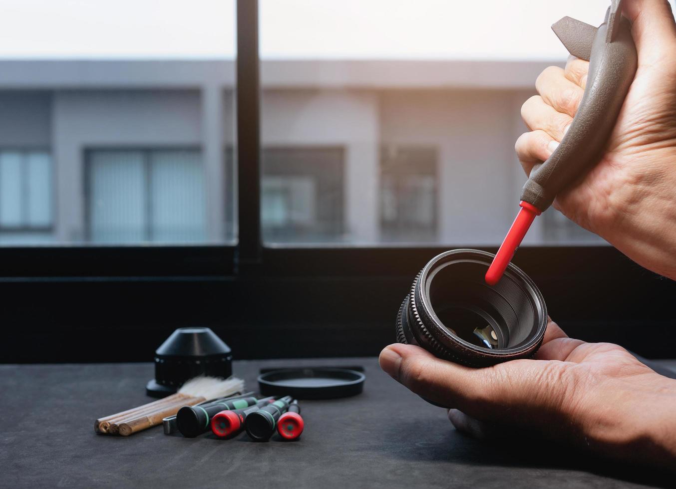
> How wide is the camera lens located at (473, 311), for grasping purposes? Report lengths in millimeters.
Something like 68 mm.
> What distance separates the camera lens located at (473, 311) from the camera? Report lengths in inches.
About 17.9 in.
